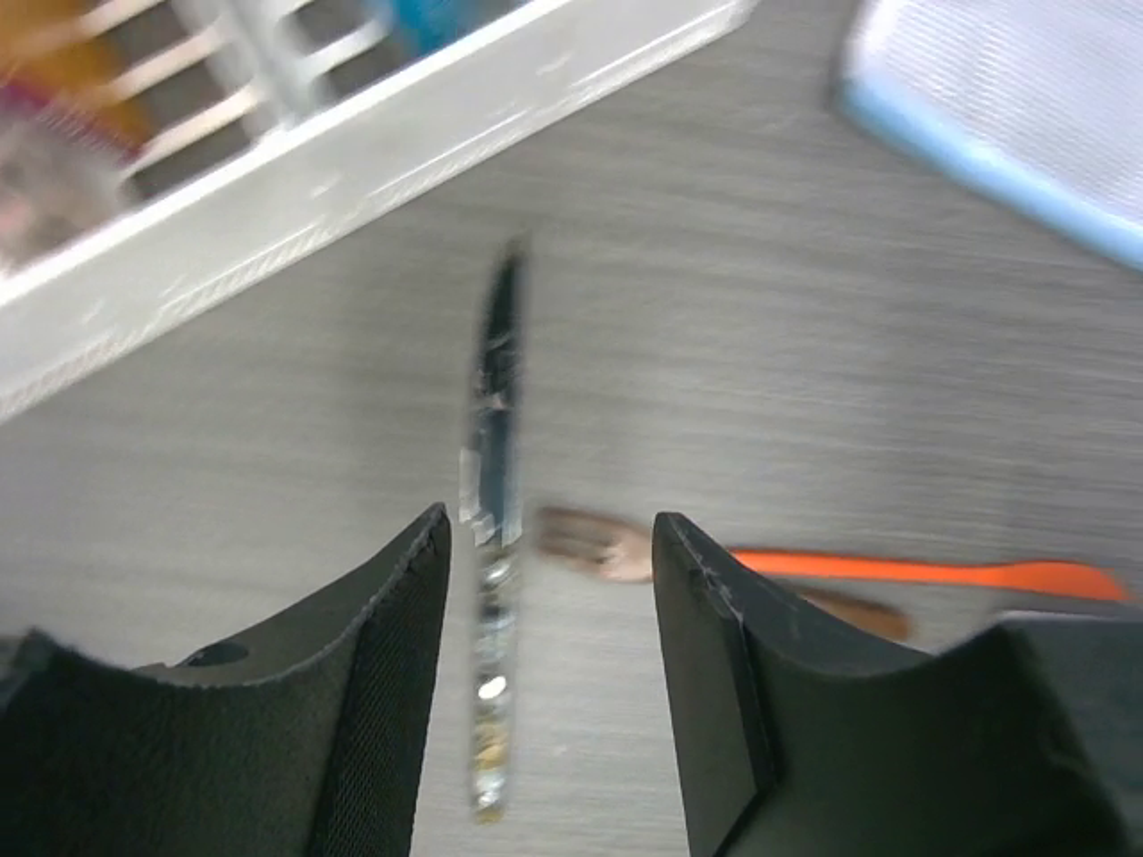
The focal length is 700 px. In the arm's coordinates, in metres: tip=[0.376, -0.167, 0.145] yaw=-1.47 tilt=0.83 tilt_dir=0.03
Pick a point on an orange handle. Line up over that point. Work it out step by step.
Orange handle: pixel (1049, 579)
Where the gripper would land: (535, 462)
Offset right in the image ≈ 0.219 m
Offset up in the image ≈ -0.053 m
Image right, in the arm's axes = (cos(yaw), sin(yaw)) = (cos(-1.47), sin(-1.47)) = (0.101, -0.995)
Image up, in the arm's axes = (-sin(yaw), cos(yaw)) = (0.995, 0.101)
Move = offset right × image right + offset up × image up = 0.219 × (0.101, -0.995) + (-0.053) × (0.995, 0.101) = (-0.031, -0.223) m
New position = tip + move = (0.376, -0.167) + (-0.031, -0.223) = (0.345, -0.390) m
Length of the move = √((-0.031)² + (-0.223)²) = 0.225 m
Lined up to begin with (within 0.02 m)? 0.225 ≥ 0.02, so no
